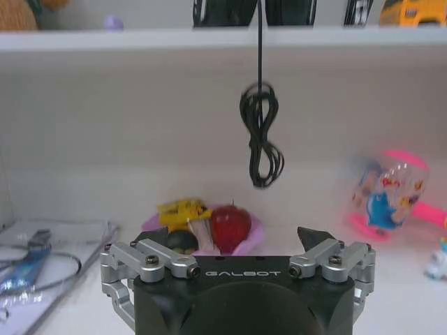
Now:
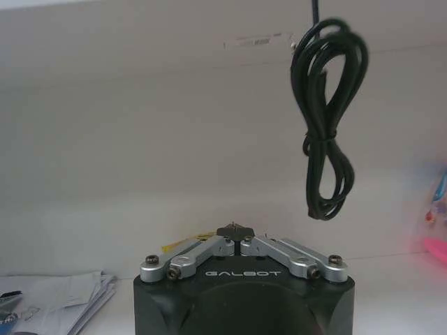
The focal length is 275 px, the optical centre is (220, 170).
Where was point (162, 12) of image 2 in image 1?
[171, 53]
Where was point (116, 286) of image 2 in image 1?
[119, 233]
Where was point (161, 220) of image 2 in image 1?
[156, 185]
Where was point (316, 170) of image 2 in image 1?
[254, 158]
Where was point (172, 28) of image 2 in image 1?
[176, 58]
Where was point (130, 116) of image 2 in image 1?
[137, 104]
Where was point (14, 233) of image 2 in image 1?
[40, 188]
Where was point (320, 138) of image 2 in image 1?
[256, 141]
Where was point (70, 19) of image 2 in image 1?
[113, 53]
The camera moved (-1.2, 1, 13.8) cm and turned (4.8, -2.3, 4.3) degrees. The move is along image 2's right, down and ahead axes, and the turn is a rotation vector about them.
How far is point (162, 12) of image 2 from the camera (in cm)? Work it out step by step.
In image 1: (171, 53)
Lens distortion: small
Without the rotation = (171, 53) rotated by (-4.8, 2.3, -4.3) degrees = (176, 83)
Disparity in y = 83 - 12 = 71 px
Pixels from centre = 83 - 170 = -87 px
Depth = (focal length · move down - pixels from centre · move ahead) / disparity = (275 · 1 - (-87) · 13.8) / 71 = (275 - (-1200.6)) / 71 = 1475.6 / 71 = 20.8 cm
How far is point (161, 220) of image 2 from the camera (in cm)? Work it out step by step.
In image 1: (156, 185)
Lens distortion: small
Without the rotation = (156, 185) rotated by (-4.8, 2.3, -4.3) degrees = (169, 212)
Disparity in x = 169 - 161 = 8 px, too small to triangulate
Depth by eye ≈ 44.9 cm
